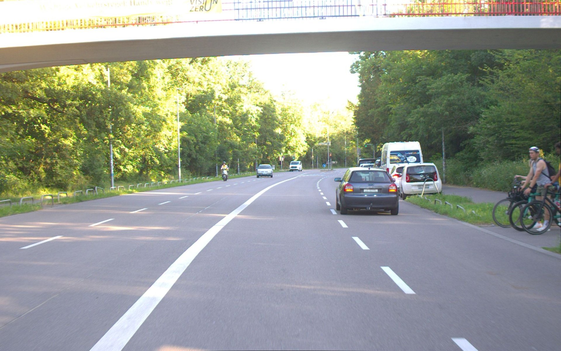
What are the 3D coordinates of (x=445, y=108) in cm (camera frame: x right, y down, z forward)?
(858, -323, 5159)

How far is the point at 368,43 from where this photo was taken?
108ft

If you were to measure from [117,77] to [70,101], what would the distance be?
5.12 metres

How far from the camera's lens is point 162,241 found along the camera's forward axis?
18866mm

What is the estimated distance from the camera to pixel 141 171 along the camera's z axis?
77863 millimetres

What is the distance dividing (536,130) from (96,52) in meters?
20.8

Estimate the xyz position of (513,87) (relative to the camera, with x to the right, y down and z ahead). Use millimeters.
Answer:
(10311, -3659, 43907)

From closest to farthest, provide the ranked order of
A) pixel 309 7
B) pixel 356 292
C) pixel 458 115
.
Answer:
pixel 356 292
pixel 309 7
pixel 458 115

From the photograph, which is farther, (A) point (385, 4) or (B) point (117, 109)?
(B) point (117, 109)

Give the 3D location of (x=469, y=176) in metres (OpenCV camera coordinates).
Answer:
(10.93, 0.28, 57.30)

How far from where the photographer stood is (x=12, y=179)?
41.7 m

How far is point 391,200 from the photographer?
2802cm

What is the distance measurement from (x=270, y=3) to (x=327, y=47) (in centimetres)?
252

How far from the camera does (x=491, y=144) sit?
4762cm

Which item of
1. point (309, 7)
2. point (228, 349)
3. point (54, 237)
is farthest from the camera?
point (309, 7)

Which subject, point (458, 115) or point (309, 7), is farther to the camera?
point (458, 115)

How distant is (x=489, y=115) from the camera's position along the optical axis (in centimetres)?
5169

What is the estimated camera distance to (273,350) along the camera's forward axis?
8188 millimetres

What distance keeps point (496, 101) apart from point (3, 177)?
2494cm

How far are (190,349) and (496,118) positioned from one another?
40973mm

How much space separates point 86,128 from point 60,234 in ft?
146

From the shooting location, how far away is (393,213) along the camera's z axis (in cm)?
2958

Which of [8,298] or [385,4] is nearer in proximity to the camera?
[8,298]
